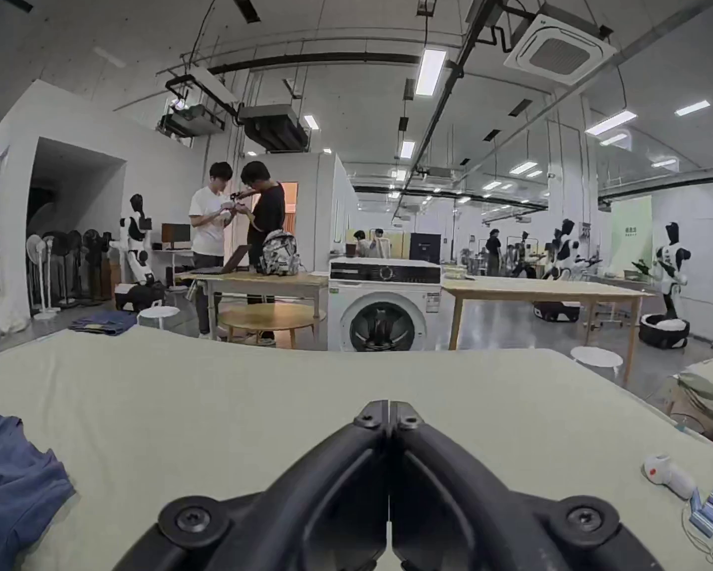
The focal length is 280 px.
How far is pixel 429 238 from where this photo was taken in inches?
312.45

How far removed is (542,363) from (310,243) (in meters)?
6.029

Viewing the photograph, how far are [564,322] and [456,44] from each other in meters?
4.592

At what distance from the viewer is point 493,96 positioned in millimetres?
5769

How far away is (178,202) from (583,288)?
675.6 cm

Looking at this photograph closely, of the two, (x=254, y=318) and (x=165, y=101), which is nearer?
(x=254, y=318)

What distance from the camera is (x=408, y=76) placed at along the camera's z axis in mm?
5594

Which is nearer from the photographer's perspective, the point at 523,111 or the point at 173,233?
the point at 173,233

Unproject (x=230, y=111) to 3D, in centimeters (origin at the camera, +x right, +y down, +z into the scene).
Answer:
(-271.3, -354.6, 481.8)

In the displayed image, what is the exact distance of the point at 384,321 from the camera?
1.528 meters

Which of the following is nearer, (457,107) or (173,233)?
(173,233)

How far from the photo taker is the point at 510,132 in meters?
7.563

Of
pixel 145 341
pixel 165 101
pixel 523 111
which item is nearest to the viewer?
pixel 145 341

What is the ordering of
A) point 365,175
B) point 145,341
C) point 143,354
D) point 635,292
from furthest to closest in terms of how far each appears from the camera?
point 365,175 > point 635,292 > point 145,341 > point 143,354

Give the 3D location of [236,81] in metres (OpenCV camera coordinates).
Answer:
(-2.847, -4.508, 4.970)

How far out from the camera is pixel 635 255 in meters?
3.051

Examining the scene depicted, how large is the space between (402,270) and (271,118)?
4943 millimetres

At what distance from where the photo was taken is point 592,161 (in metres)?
4.737

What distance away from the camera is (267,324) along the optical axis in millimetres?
1692

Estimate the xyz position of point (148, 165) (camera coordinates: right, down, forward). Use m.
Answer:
(-4.030, -2.218, 4.178)

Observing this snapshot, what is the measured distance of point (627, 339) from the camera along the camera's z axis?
8.300 ft

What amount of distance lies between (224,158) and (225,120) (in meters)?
0.901

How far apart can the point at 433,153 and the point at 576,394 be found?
945.6cm
